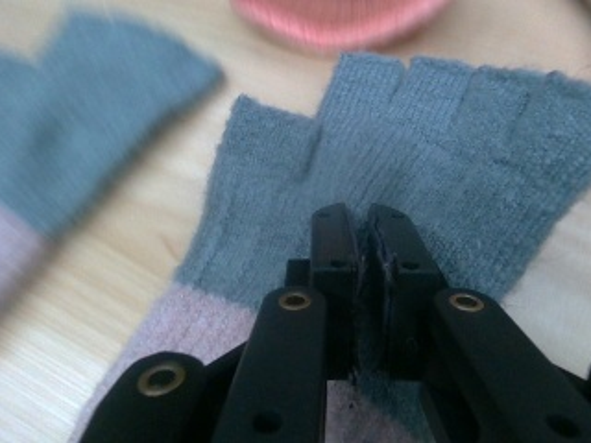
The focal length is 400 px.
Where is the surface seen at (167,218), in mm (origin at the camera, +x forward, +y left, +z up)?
(160, 50, 1)

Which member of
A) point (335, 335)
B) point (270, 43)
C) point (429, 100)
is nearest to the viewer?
point (335, 335)

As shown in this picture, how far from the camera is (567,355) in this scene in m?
0.126

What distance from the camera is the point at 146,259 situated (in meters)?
0.154

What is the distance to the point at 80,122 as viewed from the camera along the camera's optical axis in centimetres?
17.0

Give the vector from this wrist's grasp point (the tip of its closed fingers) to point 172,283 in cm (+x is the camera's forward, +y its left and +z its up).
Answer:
(3.7, 5.9, -1.6)

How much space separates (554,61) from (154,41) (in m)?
0.185

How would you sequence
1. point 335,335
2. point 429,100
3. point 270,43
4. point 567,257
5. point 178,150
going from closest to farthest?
point 335,335, point 429,100, point 567,257, point 178,150, point 270,43

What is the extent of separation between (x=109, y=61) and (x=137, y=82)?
21 mm

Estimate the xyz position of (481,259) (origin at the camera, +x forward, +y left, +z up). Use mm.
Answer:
(96, -46, -9)

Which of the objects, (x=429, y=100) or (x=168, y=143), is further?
(x=168, y=143)

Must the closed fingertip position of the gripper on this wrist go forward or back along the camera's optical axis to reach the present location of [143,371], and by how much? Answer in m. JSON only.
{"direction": "back", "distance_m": 0.054}

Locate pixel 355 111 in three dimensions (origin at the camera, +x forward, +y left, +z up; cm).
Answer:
(10.7, -1.6, 2.9)

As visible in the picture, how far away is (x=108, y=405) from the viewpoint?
0.170 ft

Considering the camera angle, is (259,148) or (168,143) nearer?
(259,148)

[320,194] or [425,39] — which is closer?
[320,194]

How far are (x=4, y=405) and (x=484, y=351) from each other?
153mm

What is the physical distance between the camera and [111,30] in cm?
19.5

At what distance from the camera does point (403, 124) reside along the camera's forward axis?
9.8 cm

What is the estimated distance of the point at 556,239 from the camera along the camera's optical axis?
5.60 inches

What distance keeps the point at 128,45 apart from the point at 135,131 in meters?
0.052

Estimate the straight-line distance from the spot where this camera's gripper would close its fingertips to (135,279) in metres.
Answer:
0.085

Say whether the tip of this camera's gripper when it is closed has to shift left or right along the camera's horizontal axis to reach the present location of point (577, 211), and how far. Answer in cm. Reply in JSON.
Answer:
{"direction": "right", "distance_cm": 9.2}

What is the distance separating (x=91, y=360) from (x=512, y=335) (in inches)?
5.28

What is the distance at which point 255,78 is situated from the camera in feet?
0.607

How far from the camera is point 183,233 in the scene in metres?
0.157

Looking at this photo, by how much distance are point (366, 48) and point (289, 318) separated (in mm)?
152
